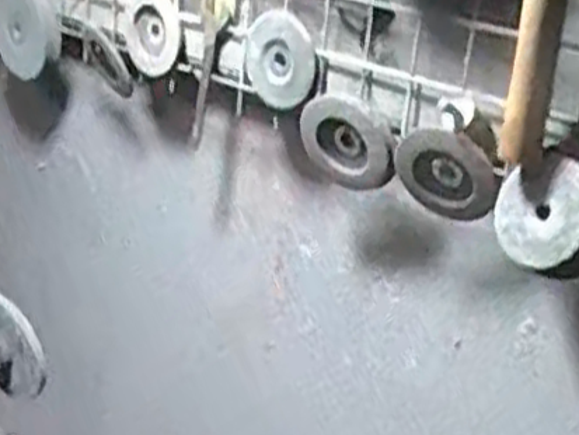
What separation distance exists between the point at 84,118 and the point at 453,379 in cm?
58.5

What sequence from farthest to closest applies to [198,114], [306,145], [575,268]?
[198,114] → [306,145] → [575,268]

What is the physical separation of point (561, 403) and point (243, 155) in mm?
424

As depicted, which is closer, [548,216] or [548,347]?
[548,216]

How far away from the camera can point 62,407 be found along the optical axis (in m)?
1.282

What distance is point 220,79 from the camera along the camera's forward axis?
1.023 m

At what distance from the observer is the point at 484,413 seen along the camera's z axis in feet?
3.088

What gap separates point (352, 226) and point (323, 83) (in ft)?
0.547

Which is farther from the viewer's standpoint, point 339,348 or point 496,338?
point 339,348

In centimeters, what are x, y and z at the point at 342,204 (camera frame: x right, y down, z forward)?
(5.4, -1.3, 101.6)

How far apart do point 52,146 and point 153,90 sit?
32.7 cm

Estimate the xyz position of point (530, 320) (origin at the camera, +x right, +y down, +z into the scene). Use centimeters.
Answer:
(20.8, 8.9, 86.9)

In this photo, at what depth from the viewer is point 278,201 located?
1056mm

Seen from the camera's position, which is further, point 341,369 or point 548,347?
point 341,369

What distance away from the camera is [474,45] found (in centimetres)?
80.3

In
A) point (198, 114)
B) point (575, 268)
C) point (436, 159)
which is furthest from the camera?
point (198, 114)

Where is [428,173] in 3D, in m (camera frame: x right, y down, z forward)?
(0.118, -0.038, 0.857)

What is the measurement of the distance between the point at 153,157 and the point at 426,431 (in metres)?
0.471

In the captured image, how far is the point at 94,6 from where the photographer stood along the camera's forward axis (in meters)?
1.181

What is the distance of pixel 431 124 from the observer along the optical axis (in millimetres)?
855

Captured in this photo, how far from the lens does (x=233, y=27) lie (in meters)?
0.998

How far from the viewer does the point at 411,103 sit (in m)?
0.848

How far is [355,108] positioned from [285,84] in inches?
3.74
